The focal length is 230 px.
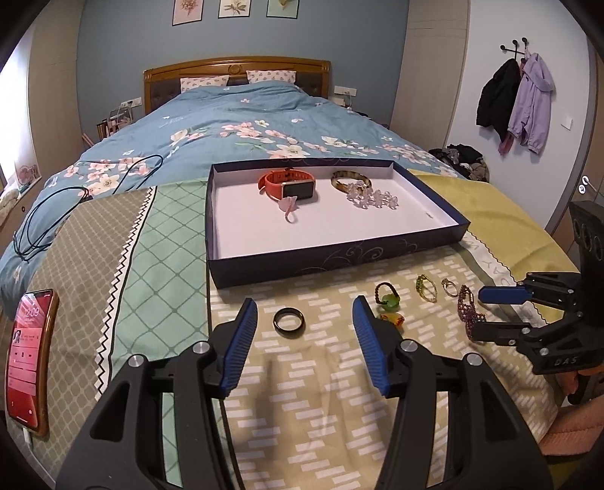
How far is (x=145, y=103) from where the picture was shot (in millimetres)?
1519

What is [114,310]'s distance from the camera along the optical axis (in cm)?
13.9

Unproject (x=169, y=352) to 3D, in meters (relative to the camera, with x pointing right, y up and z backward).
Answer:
(-0.091, -0.074, -0.125)

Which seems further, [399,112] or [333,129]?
[399,112]

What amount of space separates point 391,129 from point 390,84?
0.563 meters

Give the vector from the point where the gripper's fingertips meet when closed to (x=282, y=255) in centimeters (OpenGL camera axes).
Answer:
(-1.6, 2.5, -4.2)

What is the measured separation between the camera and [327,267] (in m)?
0.198

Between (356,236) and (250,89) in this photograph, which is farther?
(250,89)

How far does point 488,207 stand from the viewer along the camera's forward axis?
36.4 centimetres

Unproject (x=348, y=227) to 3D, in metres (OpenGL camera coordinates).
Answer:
(0.049, 0.017, -0.254)

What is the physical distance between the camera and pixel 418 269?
0.215m

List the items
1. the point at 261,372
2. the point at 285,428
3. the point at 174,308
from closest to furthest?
the point at 285,428
the point at 261,372
the point at 174,308

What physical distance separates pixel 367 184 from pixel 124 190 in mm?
598

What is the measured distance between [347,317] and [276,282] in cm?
6.3

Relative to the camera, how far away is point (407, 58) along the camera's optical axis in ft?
5.824

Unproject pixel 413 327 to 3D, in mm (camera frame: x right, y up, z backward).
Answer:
(88, -68, -164)

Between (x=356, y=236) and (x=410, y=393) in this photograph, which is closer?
(x=410, y=393)

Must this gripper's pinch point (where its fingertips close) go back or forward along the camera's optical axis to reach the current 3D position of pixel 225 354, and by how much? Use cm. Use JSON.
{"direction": "back", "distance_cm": 5.7}

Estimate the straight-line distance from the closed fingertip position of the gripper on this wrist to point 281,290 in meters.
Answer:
0.055

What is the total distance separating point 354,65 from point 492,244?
246.8 cm

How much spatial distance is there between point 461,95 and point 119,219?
230.7 cm

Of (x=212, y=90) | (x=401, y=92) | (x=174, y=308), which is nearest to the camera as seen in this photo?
(x=174, y=308)

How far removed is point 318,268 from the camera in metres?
0.195

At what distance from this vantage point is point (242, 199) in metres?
0.277

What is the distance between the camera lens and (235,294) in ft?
0.568

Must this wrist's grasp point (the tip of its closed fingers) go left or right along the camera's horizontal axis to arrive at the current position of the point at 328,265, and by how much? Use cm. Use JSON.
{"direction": "right", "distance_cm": 2.1}

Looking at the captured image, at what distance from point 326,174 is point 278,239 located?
6.52 inches
